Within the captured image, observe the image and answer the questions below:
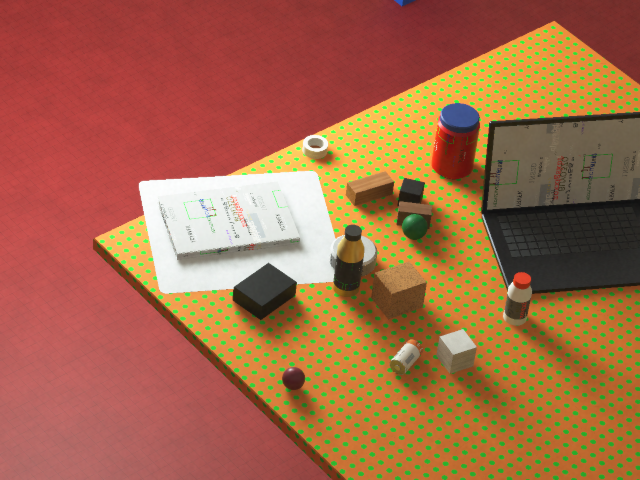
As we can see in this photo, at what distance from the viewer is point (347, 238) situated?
421.3cm

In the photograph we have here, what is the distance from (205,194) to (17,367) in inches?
33.43

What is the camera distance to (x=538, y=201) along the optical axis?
448.1cm

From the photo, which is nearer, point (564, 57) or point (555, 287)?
point (555, 287)

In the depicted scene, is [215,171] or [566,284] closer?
[566,284]

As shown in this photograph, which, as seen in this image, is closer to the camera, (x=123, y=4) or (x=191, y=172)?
(x=191, y=172)

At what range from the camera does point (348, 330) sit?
423.1 cm

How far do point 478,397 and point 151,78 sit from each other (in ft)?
6.350

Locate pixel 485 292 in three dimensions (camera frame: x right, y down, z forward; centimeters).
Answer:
(29.9, 9.5, 433.2)

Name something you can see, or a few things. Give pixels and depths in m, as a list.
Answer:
- battery [406, 357]: 4.150 m
- box [398, 290]: 4.225 m

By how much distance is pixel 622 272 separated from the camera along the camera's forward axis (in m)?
4.384

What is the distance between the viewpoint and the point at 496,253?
4.394 m

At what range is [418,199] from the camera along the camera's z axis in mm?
4457

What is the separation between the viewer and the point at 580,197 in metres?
4.496

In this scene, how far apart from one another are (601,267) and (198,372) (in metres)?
1.085

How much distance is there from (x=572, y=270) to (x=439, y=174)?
1.120 ft

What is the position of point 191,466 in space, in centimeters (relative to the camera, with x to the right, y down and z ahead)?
(-26.3, 46.4, 491.8)

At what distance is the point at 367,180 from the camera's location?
448.0cm
